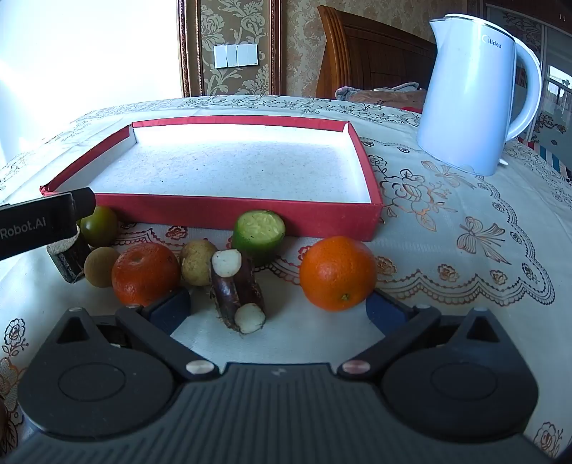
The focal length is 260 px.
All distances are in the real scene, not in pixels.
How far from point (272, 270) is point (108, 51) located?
38.38 inches

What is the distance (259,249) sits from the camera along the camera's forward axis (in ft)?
0.526

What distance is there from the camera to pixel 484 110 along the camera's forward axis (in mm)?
258

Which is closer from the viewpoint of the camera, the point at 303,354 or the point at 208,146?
the point at 303,354

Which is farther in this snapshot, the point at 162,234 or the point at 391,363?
the point at 162,234

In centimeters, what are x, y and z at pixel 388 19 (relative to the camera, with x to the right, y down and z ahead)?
(65.1, -121.8, 111.8)

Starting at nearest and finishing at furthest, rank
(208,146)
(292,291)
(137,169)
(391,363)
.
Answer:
(391,363)
(292,291)
(137,169)
(208,146)

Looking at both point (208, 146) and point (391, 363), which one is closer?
point (391, 363)

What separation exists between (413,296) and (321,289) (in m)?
0.071

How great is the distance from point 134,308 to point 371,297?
11.5cm

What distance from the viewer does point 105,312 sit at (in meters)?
0.139

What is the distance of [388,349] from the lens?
0.204ft

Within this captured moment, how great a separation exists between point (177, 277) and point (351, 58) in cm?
124.7

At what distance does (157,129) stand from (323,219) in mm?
292

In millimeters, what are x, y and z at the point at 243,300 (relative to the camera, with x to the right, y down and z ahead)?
(-16, 34, 119)

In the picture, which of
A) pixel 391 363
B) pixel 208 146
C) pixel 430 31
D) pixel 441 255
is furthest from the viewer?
pixel 430 31

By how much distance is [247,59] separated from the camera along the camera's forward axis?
86.6cm

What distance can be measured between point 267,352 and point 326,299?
1.63 inches

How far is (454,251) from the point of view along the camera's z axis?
0.184 meters

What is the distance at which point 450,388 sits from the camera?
0.042 metres

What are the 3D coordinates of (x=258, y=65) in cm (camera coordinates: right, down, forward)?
(-7.5, -63.1, 91.0)

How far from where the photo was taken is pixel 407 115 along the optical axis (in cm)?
51.1

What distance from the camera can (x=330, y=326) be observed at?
140 millimetres
